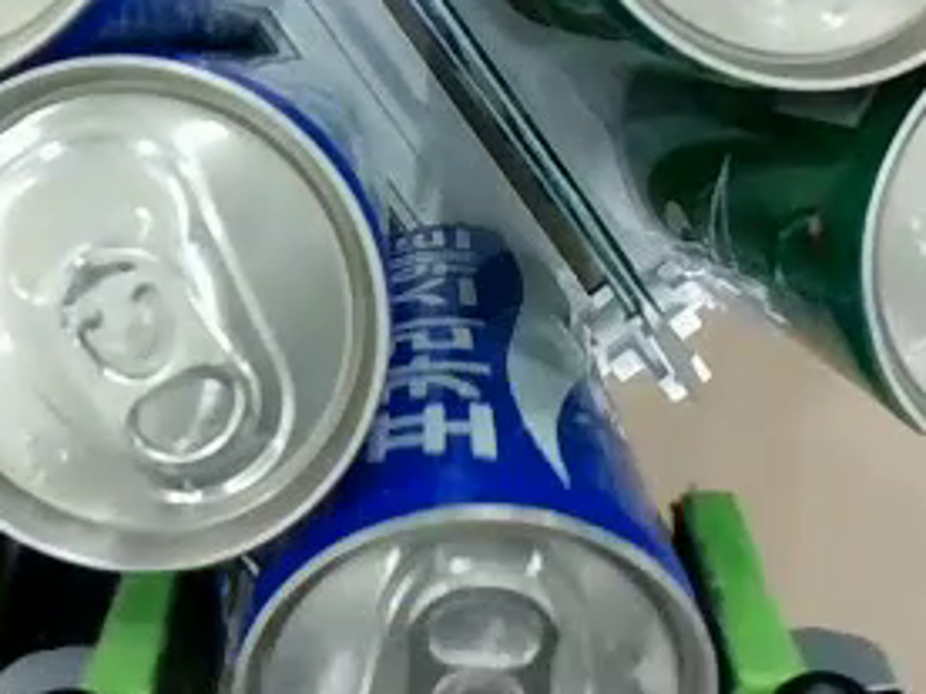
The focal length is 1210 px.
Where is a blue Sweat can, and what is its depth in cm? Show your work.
Pixel: (478, 672)
Opposite edges: (322, 507), (713, 668)
Size in the image = sqrt((713 - 322)^2 + (668 - 507)^2) = 423 px
True size: about 4.2 cm
Distance = focal length * true size / size in the image = 1210 * 4.2 / 423 = 12.0 cm
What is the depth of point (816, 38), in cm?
11.7
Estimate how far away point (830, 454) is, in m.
0.27
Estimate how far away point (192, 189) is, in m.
0.11
